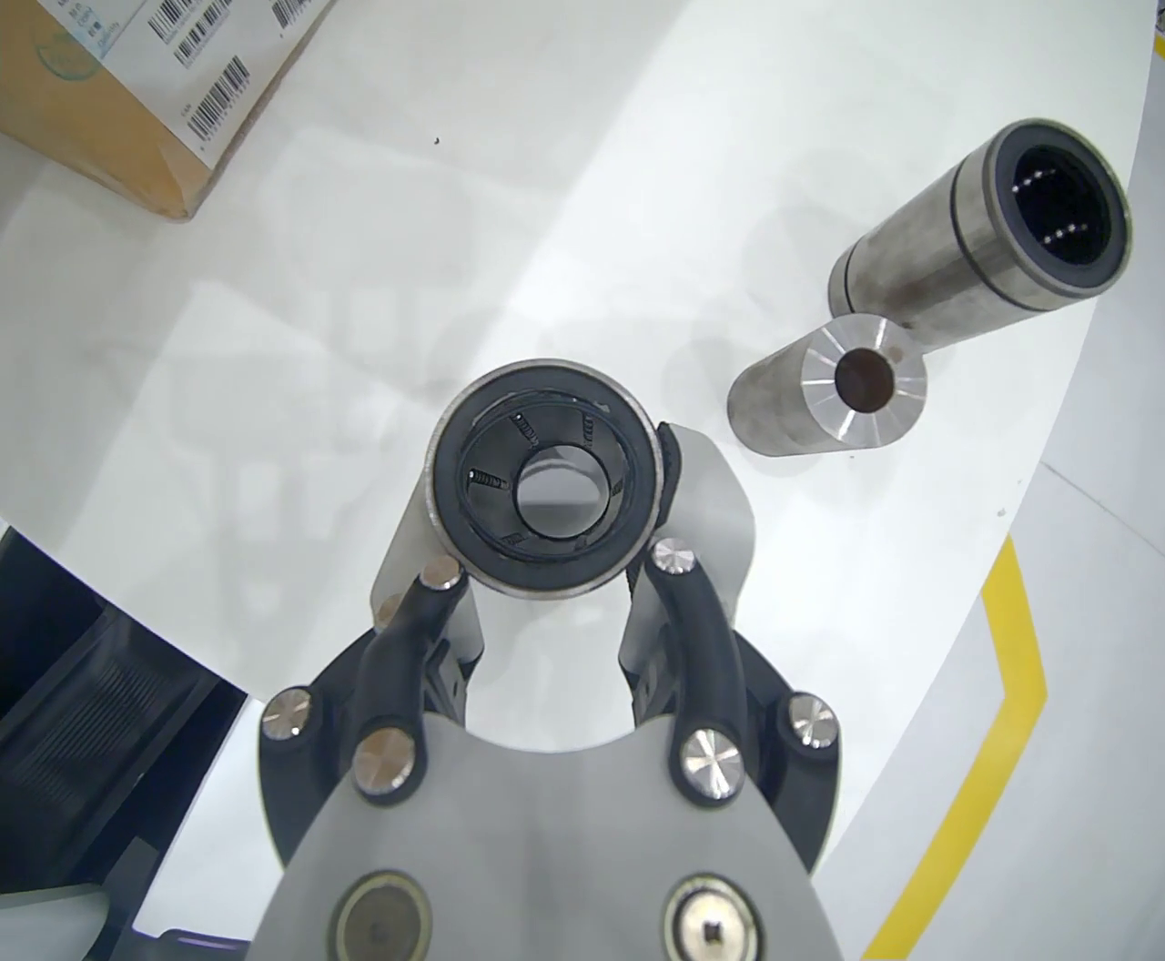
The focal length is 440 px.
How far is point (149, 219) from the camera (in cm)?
16.5
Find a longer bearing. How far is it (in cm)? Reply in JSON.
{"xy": [984, 227], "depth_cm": 10.1}
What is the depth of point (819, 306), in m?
0.167
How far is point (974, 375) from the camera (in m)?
0.166
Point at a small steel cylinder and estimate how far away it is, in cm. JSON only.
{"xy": [825, 391], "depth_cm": 11.4}
